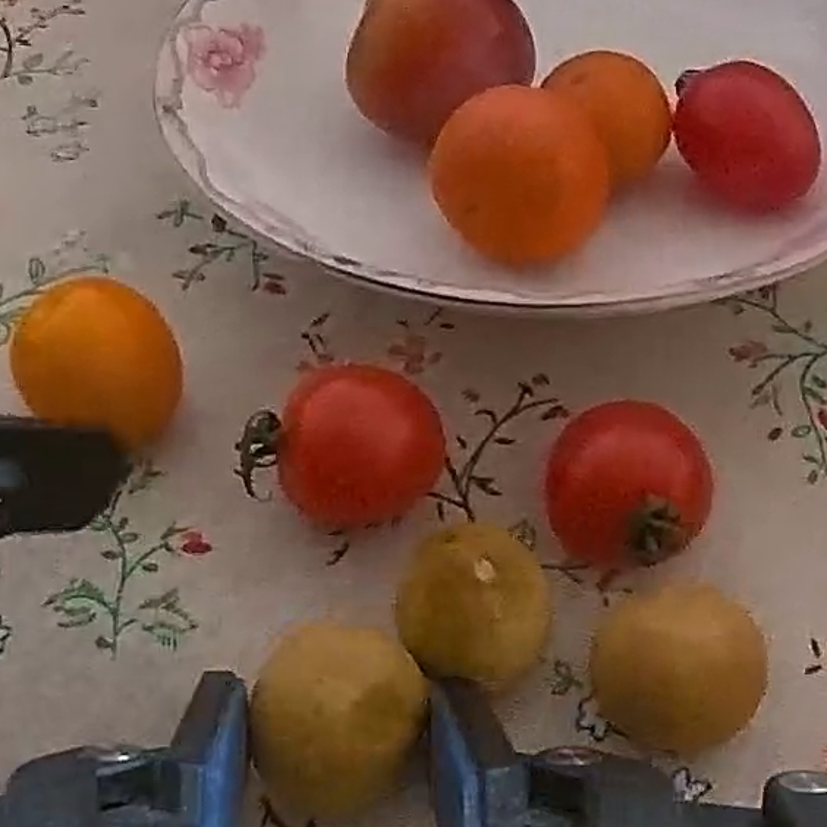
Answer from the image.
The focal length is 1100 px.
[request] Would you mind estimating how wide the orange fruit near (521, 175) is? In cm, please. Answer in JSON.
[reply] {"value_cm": 3.6}
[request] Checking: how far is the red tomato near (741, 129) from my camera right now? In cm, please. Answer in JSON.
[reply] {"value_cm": 20.8}
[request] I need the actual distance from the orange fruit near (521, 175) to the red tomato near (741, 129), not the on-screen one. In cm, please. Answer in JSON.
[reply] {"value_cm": 5.0}
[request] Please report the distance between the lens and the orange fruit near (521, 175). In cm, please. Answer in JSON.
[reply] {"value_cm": 20.2}
